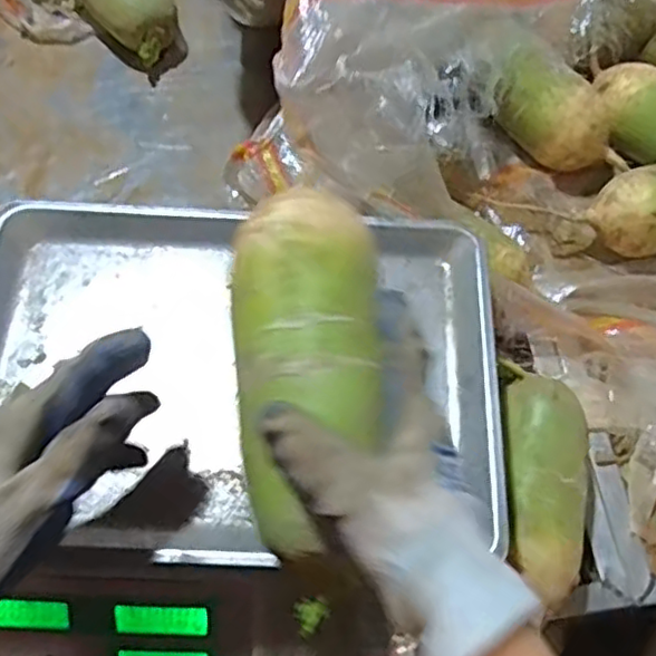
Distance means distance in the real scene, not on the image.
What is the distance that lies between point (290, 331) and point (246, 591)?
0.559ft

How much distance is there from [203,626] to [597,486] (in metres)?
0.30

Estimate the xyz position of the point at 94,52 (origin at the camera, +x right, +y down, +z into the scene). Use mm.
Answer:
(-241, -282, 766)

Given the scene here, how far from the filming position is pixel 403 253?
1.663 feet

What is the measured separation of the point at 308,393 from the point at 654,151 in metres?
0.49

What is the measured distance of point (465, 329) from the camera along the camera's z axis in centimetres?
47.2

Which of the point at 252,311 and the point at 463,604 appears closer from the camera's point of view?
the point at 463,604

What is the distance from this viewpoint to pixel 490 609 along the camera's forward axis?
269 mm

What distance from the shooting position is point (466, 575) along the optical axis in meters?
0.28

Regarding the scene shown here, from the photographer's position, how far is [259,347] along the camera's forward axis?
352mm

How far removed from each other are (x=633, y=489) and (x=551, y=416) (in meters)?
0.12

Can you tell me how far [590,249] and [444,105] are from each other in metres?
0.21

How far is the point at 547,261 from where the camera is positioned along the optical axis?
2.051 feet

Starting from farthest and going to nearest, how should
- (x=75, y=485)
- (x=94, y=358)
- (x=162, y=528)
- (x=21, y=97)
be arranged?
(x=21, y=97) > (x=162, y=528) > (x=94, y=358) > (x=75, y=485)

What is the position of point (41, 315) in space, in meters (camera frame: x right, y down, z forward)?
(-0.189, -0.008, 0.479)

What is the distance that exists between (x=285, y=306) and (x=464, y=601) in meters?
0.16

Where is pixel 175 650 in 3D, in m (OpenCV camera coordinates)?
(-0.093, 0.198, 0.426)

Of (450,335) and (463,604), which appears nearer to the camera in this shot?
(463,604)

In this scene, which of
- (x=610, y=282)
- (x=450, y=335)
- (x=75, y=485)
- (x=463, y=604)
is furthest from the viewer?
(x=610, y=282)

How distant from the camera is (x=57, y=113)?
0.73 metres

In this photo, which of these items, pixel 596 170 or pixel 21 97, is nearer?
pixel 596 170

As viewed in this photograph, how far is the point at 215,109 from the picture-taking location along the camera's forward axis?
0.74 m

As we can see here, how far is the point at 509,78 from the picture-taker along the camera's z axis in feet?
2.08
